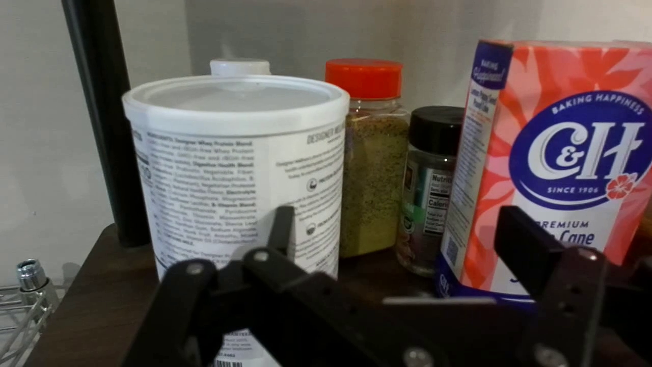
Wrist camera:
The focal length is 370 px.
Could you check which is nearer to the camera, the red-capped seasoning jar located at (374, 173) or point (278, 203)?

point (278, 203)

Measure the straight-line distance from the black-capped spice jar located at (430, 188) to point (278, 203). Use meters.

0.130 m

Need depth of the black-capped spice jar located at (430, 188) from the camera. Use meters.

0.250 m

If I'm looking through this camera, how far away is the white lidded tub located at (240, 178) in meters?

0.145 m

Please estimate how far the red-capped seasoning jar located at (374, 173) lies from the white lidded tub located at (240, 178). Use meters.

0.142 m

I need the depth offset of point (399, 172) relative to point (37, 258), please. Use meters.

-0.166 m

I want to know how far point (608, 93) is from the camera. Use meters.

0.175 m

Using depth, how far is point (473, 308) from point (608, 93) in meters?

0.144 m

